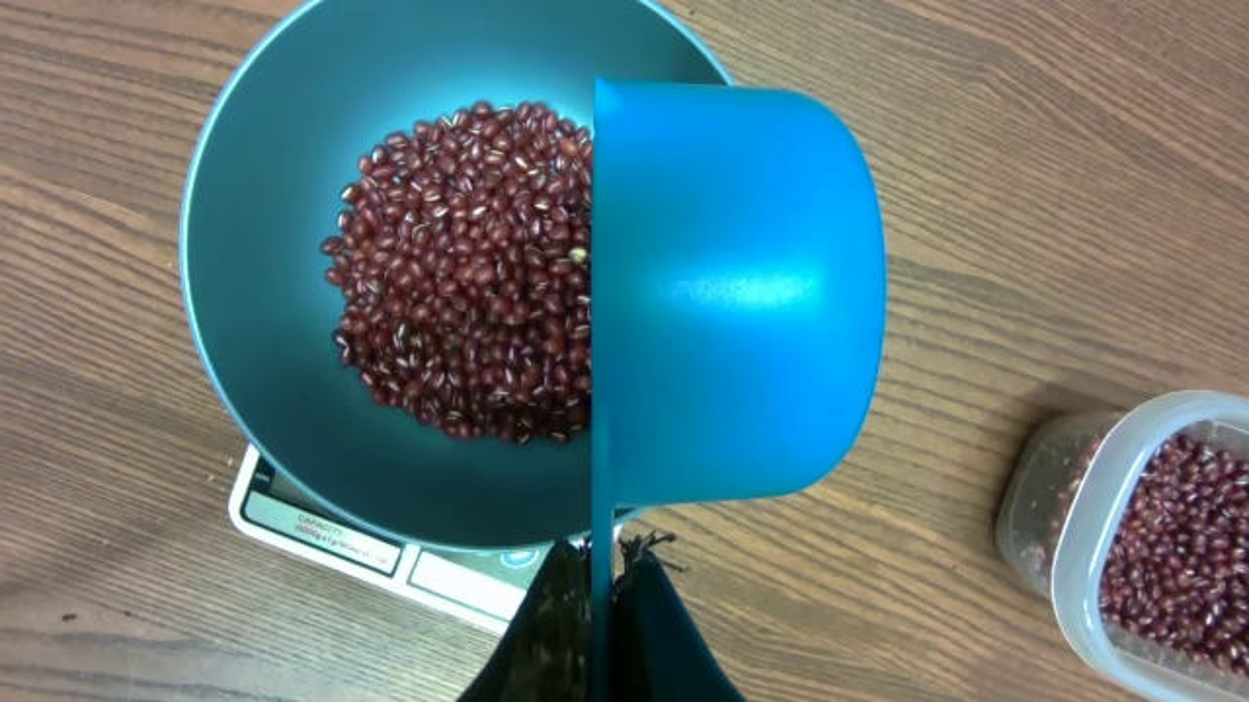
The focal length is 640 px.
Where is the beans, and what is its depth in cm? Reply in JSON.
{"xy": [471, 275], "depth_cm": 21.2}
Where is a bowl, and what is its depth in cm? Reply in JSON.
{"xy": [276, 429], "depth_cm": 17.9}
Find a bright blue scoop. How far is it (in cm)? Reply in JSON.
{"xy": [742, 293], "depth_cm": 9.2}
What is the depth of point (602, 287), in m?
0.091
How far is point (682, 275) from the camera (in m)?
0.092
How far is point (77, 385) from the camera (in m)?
0.263
